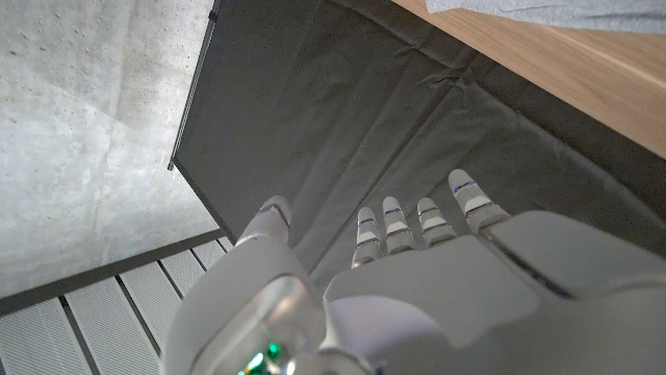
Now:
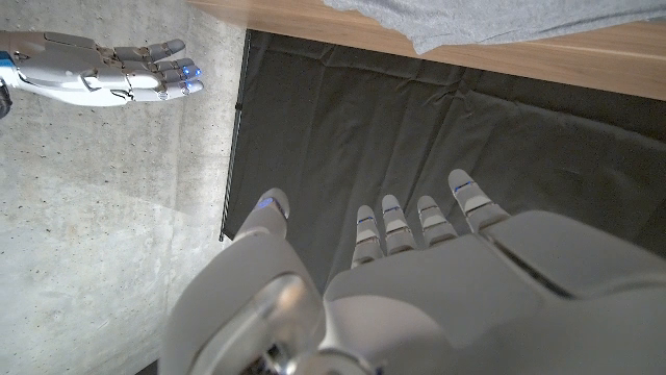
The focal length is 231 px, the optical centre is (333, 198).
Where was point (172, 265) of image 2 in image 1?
[106, 180]
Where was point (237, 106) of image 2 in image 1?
[211, 16]
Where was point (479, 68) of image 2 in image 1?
[492, 58]
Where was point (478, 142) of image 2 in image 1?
[463, 145]
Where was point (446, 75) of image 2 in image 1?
[454, 55]
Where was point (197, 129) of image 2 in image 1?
[155, 28]
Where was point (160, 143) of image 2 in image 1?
[100, 28]
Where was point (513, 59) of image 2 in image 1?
[533, 57]
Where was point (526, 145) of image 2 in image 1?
[511, 165]
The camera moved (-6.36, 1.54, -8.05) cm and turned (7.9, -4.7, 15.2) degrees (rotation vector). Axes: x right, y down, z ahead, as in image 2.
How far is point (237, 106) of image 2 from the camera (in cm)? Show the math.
Match in image 1: (211, 16)
Lens distortion: small, but non-square pixels can throw off triangulation
Depth ≈ 94.8 cm
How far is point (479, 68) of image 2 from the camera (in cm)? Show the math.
Match in image 1: (492, 58)
Lens distortion: small, but non-square pixels can throw off triangulation
Depth ≈ 52.4 cm
